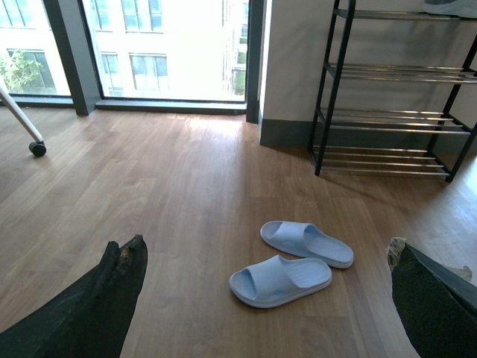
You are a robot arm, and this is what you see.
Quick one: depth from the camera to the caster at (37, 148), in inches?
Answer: around 47.4 inches
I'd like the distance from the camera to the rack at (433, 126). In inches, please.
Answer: around 47.4 inches
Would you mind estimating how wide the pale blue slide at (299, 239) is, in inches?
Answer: around 3.4 inches
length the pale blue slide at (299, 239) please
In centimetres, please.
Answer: around 23.7 centimetres
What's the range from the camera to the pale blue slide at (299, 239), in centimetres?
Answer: around 74.4 centimetres
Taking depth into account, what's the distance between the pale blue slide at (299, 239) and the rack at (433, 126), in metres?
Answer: around 0.874 metres
